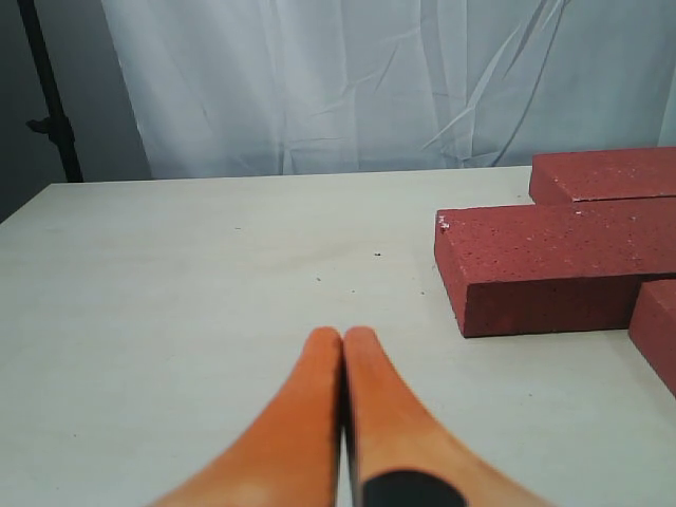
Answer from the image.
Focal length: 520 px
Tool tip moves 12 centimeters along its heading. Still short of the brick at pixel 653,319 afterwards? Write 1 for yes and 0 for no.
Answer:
1
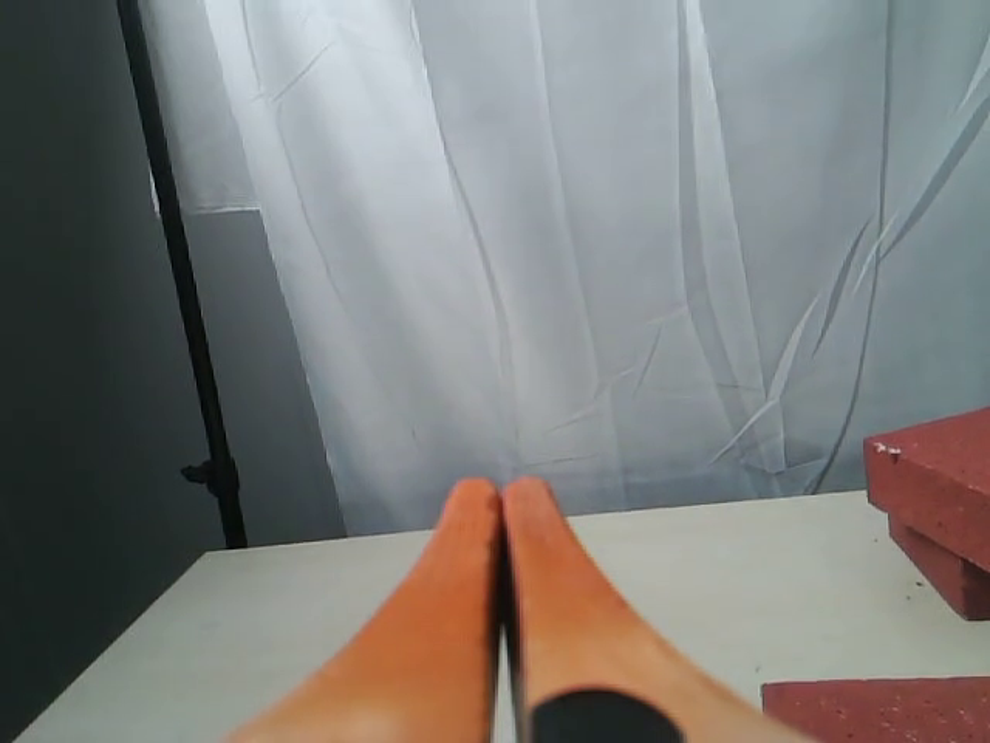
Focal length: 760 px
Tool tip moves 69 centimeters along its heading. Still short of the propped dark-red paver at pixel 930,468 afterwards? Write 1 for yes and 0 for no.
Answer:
0
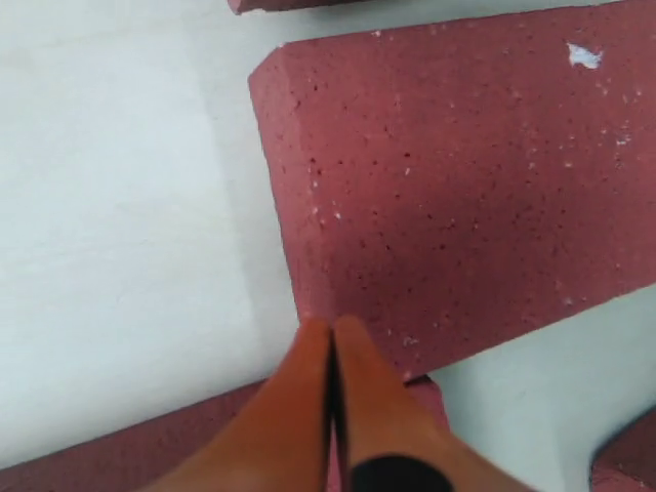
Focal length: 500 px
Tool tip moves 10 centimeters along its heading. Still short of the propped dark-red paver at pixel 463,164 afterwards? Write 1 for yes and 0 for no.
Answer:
0
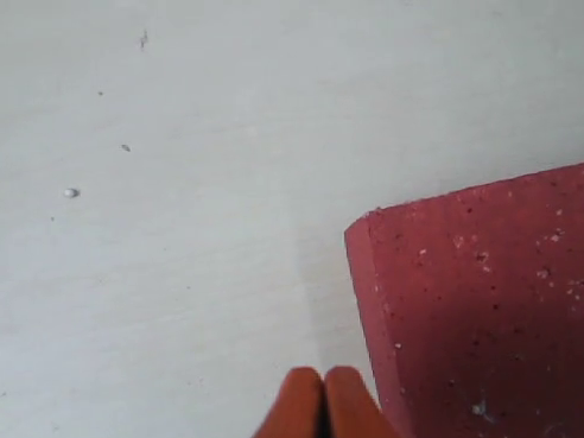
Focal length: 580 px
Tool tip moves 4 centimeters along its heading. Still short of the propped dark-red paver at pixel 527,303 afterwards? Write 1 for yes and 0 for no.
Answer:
1
